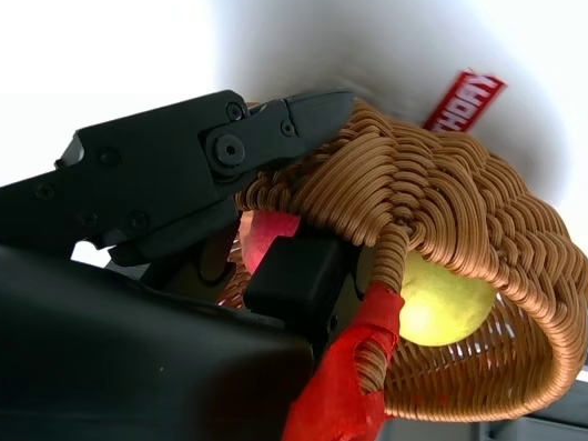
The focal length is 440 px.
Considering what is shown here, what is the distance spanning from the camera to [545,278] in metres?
0.14

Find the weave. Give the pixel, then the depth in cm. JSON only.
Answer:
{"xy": [458, 230], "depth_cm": 12.3}

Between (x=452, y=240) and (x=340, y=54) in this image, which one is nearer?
(x=452, y=240)

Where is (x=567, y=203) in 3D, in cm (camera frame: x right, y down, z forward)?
(15.1, -0.9, 23.3)

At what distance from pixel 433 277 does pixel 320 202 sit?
71 millimetres

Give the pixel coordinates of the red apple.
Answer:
(267, 234)

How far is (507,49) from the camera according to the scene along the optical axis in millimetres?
172

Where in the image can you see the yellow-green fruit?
(447, 301)

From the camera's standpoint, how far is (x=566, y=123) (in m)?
0.19

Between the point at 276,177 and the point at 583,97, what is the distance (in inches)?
5.74

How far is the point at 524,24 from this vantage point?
0.533ft

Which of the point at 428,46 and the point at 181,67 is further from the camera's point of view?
the point at 181,67

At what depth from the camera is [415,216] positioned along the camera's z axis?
123mm

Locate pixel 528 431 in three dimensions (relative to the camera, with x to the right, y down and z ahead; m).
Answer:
(1.347, 1.212, 2.422)

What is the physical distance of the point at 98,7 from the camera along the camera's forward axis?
20.4 centimetres

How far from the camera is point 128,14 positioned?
0.668 ft

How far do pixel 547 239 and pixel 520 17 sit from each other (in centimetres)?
8.6

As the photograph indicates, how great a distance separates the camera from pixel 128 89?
243mm

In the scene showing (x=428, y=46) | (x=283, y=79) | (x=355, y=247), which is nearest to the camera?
(x=355, y=247)

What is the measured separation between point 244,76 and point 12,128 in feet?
0.60
